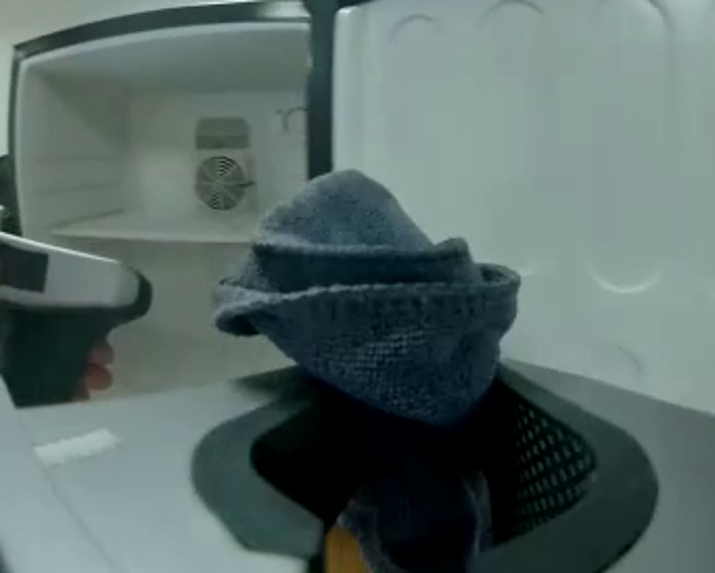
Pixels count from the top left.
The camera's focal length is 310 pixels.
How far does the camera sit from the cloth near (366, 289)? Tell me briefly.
The z-distance from the camera to the cloth near (366, 289) is 71 millimetres.
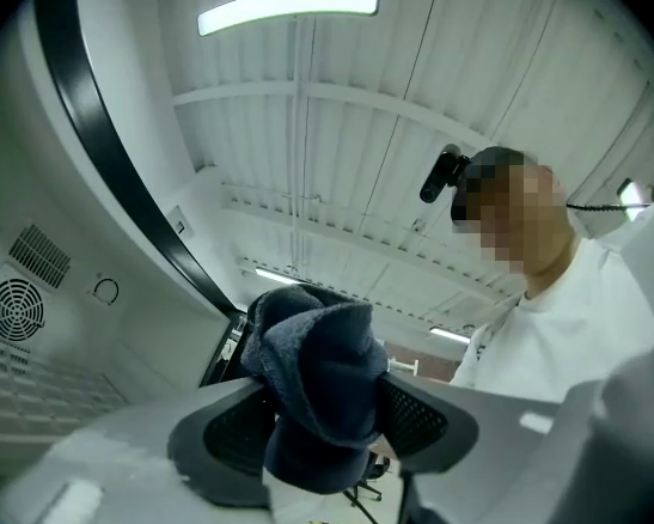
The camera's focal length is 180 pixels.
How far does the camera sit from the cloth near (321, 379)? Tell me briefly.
The z-distance from the camera to the cloth near (321, 379) is 85 millimetres.
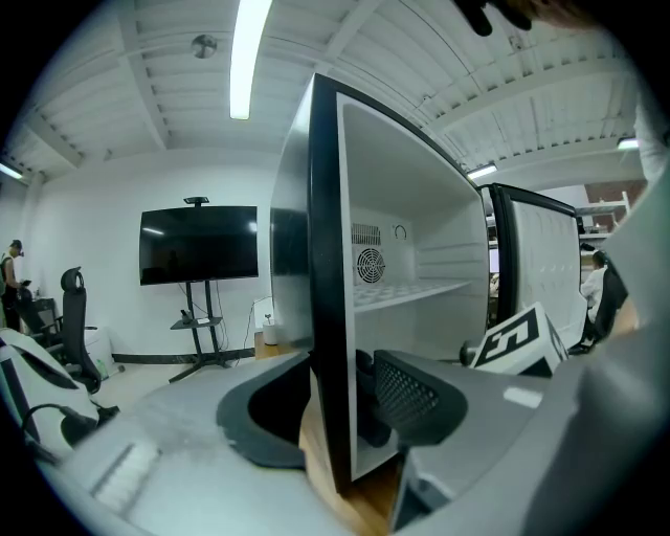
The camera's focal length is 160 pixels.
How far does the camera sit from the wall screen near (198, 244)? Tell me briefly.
The z-distance from the camera to the wall screen near (198, 244) is 1150 millimetres.
